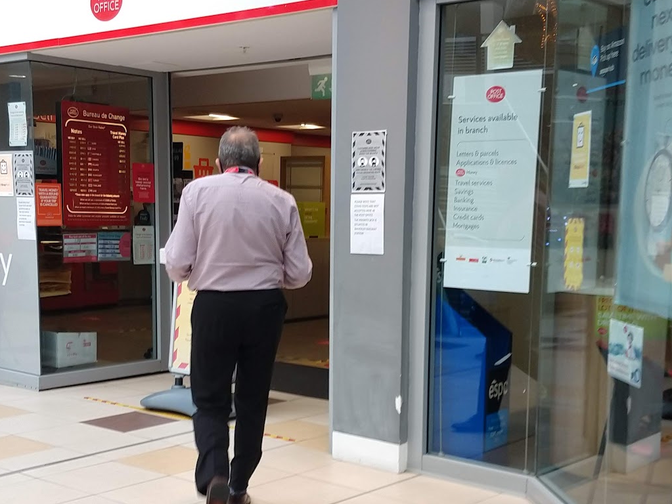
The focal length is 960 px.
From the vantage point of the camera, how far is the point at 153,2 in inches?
238

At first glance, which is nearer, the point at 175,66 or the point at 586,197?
the point at 586,197

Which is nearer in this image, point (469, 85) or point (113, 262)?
point (469, 85)

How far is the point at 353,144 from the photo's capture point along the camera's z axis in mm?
5149

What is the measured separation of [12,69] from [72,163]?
2.57 feet

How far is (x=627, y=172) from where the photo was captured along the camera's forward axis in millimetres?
3909

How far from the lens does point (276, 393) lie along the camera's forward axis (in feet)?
23.9

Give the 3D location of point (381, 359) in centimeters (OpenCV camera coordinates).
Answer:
(24, 57, 503)

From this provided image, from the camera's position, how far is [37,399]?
6.75m

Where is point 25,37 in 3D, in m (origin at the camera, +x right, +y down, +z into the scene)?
(-2.19, -1.50, 6.87)

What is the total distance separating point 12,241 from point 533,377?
4168mm

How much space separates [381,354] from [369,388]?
201 millimetres

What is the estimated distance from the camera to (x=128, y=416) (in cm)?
626

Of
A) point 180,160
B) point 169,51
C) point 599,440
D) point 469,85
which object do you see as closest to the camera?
point 599,440

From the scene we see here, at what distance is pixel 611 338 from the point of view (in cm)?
403

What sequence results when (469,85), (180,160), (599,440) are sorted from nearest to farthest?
1. (599,440)
2. (469,85)
3. (180,160)

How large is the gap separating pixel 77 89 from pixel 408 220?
3.42m

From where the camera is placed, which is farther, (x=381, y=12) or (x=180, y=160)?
(x=180, y=160)

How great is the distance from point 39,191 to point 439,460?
3708mm

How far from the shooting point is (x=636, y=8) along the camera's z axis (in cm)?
389

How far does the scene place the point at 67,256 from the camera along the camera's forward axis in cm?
722

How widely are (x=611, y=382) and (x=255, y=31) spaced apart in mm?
3139

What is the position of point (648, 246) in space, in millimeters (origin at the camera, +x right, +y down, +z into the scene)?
(1170, -16, 3676)
